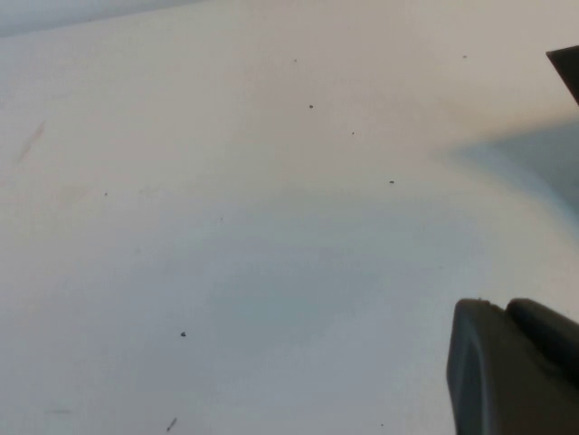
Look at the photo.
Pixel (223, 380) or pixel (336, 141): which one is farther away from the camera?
pixel (336, 141)
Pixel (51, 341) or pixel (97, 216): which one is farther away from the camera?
pixel (97, 216)
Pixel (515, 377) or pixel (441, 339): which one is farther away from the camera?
pixel (441, 339)
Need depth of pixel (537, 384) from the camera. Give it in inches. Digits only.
3.1
